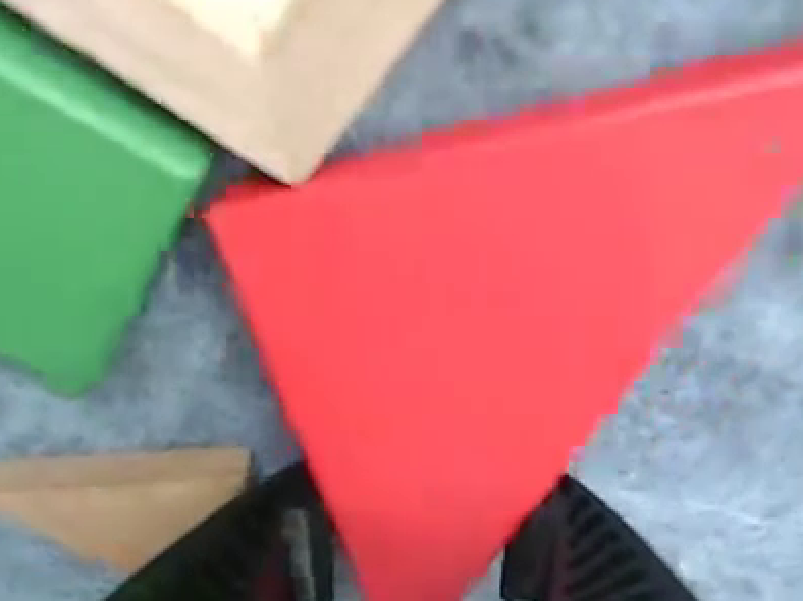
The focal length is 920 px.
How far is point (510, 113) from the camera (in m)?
0.095
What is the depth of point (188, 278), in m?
0.112
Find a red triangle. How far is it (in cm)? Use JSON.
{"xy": [459, 296], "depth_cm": 9.7}
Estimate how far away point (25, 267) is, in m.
0.101
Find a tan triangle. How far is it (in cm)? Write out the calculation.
Pixel: (111, 508)
Opposite edges: (109, 455), (116, 569)
Size in the image = sqrt((116 - 109)^2 + (569 - 455)^2) = 114 px
True size: about 1.6 cm
Distance from the camera = focal length * true size / size in the image = 920 * 1.6 / 114 = 12.9 cm
